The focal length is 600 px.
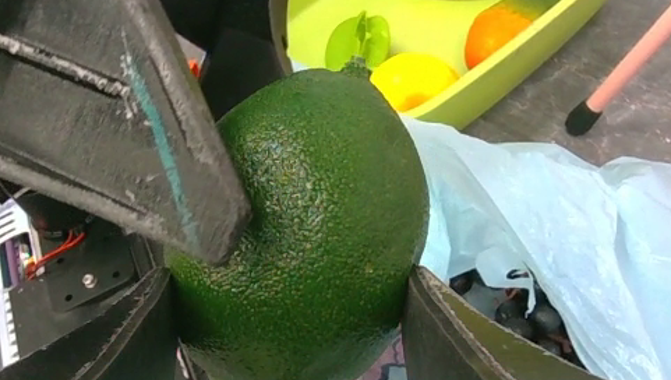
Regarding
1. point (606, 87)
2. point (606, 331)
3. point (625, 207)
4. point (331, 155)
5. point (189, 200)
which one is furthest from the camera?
point (606, 87)

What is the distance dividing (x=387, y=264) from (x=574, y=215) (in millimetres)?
135

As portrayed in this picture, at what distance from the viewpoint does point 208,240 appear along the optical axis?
109 mm

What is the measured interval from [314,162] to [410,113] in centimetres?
29.5

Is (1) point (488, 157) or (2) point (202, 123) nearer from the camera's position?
(2) point (202, 123)

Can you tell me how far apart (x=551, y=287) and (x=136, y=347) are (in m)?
0.179

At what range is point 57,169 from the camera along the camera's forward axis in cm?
11.7

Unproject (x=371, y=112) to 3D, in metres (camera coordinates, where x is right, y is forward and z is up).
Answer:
(0.008, 0.141, 0.018)

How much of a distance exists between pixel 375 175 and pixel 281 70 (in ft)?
0.290

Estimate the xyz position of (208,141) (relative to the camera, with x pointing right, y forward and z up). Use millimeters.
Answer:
(-23, 110, 9)

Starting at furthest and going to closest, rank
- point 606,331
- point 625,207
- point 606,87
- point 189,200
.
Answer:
point 606,87
point 625,207
point 606,331
point 189,200

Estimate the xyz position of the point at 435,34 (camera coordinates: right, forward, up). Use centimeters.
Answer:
(9.4, 58.4, 14.7)

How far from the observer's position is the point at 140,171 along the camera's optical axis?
0.112 m

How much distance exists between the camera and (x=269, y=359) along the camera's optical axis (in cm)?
13.1

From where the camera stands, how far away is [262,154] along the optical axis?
0.426 feet

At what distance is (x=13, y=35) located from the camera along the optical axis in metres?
0.121

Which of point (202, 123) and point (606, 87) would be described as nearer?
point (202, 123)

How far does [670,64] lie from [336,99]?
47.3 centimetres

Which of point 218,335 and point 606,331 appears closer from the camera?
point 218,335

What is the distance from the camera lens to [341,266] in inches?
5.01

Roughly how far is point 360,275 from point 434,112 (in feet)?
1.016

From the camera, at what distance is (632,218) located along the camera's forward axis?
256 millimetres

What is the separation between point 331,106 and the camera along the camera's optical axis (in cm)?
13.7
